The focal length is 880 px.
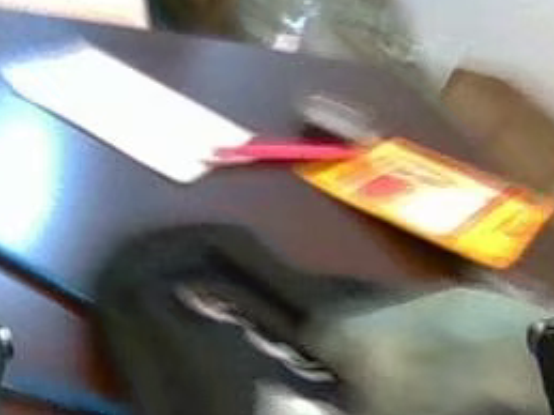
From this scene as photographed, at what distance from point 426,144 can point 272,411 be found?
46.4 cm

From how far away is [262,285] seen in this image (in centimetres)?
44.4

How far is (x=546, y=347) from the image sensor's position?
0.374 ft

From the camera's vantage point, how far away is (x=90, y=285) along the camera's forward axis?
43.4 cm

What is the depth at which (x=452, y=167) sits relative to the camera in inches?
28.99

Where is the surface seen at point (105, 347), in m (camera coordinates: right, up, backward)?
(-0.080, -0.066, -0.401)

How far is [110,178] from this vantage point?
0.550 metres

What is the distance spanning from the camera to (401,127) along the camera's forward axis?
814mm

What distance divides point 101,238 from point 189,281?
0.262 ft

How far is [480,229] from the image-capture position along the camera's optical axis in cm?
64.5

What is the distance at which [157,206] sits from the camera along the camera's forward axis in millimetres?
543

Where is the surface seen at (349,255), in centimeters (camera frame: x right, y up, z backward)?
(4.8, -3.2, -58.6)

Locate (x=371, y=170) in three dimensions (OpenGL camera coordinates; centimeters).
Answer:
(7.2, 2.9, -68.8)

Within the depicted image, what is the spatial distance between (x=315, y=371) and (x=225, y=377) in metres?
0.052

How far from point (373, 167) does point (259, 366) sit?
1.065 ft

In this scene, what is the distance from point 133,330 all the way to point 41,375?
0.045 meters

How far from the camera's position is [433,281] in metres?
0.601

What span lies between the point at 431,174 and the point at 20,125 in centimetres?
32.6
